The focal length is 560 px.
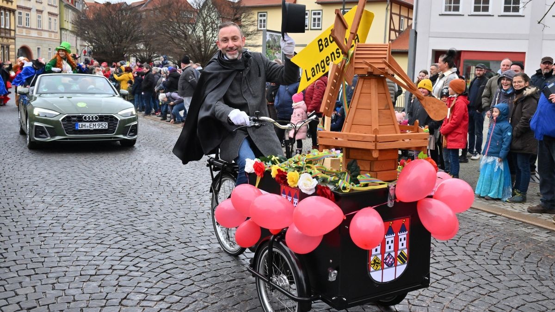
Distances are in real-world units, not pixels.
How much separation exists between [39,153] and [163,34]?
4010cm

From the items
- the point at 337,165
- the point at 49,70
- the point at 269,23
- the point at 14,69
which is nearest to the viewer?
the point at 337,165

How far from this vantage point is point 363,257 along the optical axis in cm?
343

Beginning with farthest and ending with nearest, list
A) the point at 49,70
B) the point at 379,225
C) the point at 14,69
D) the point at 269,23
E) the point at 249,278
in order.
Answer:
the point at 269,23, the point at 14,69, the point at 49,70, the point at 249,278, the point at 379,225

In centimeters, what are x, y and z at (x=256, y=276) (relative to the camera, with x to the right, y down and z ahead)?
(-15, 86, 400)

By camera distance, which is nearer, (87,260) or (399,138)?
(399,138)

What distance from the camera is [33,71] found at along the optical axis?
17.0 m

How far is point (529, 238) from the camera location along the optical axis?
6082 mm

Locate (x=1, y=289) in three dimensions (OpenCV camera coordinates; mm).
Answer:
(-2164, 1049, 4391)

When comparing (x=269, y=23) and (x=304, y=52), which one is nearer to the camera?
(x=304, y=52)

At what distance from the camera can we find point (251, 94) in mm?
5047

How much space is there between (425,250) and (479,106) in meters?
8.74

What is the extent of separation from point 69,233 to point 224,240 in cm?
173

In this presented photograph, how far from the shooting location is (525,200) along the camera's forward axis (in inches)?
313

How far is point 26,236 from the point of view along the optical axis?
5762 mm

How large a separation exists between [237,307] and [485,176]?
5.25 m

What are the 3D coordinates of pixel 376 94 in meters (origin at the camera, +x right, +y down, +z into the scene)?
(0.62, -0.39, 3.51)

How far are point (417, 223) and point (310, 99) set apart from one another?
8.09 metres

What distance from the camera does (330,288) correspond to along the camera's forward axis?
136 inches

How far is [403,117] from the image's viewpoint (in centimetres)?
840

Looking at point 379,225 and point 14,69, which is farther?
point 14,69

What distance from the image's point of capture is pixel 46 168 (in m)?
9.49

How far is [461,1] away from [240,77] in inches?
1012
